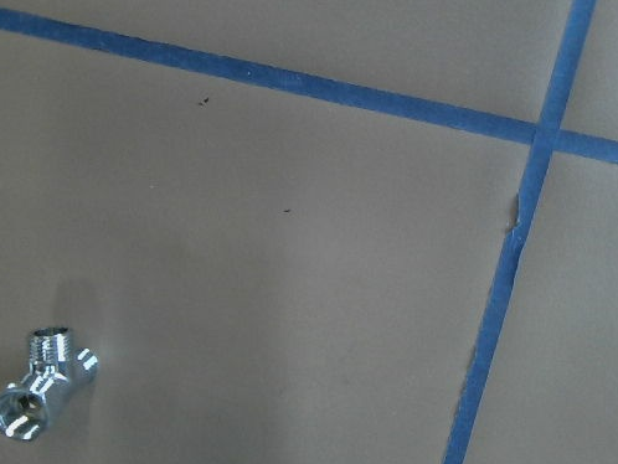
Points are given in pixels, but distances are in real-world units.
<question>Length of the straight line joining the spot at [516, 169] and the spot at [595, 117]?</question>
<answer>4.2 centimetres</answer>
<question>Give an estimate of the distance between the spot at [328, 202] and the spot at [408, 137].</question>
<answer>4.9 centimetres</answer>
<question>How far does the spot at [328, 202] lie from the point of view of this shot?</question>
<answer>27.5 centimetres</answer>
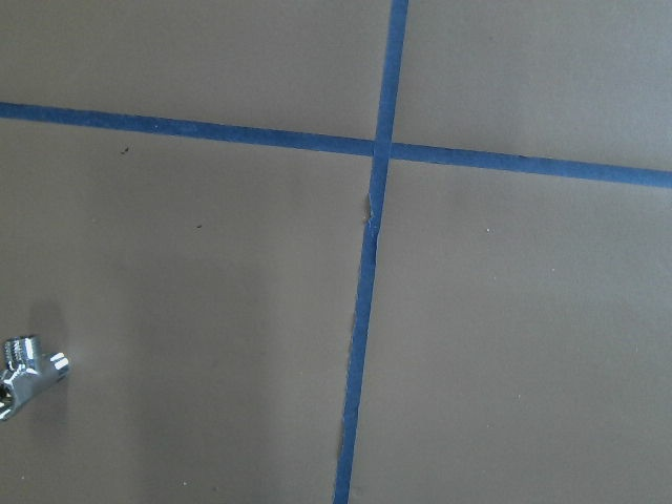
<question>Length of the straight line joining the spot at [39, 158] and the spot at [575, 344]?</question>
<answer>36.2 centimetres</answer>
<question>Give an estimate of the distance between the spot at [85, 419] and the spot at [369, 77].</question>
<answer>28.8 centimetres</answer>
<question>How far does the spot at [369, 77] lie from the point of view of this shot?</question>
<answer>29.6 centimetres</answer>
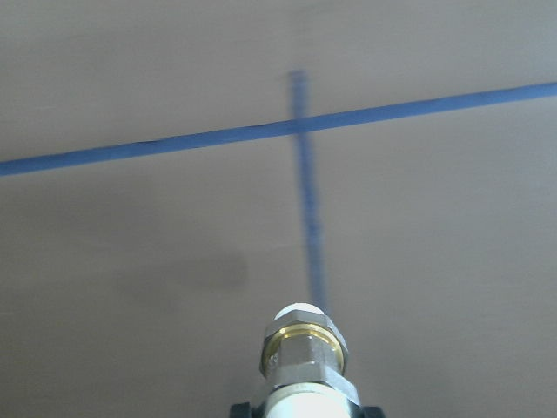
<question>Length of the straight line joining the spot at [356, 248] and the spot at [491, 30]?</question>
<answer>18.2 centimetres</answer>
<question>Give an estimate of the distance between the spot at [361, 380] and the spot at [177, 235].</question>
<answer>16.6 centimetres</answer>
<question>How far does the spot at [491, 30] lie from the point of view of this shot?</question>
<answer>28.7 centimetres</answer>
